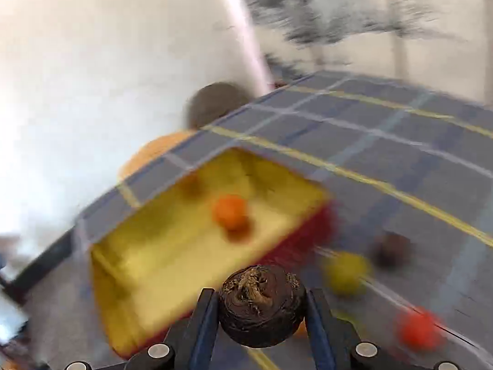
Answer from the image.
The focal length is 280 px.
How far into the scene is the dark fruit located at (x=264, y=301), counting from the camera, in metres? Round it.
0.10 metres.
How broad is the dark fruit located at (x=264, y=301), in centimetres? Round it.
3 centimetres.
